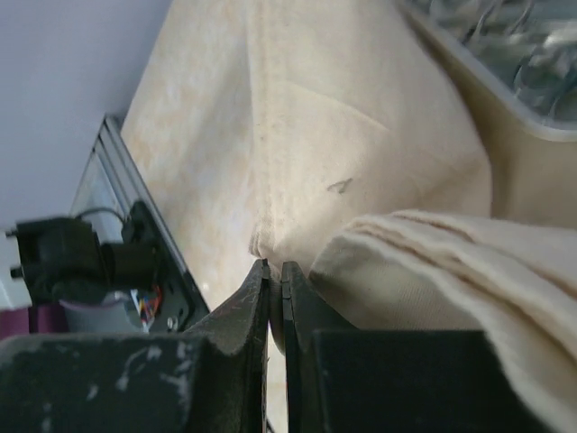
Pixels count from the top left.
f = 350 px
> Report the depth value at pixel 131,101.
0.607 metres
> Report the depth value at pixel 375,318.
0.147 metres
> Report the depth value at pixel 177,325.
0.406 metres
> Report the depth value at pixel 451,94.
0.193 metres
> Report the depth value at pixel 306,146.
0.164 metres
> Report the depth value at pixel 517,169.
0.201 metres
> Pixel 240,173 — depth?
0.365 metres
